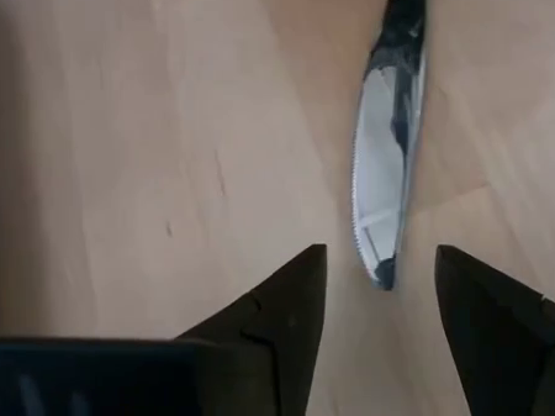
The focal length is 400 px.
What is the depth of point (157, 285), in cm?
13.8
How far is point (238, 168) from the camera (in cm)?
14.3
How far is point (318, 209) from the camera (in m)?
0.132
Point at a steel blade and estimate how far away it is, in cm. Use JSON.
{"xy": [382, 157], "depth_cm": 12.7}
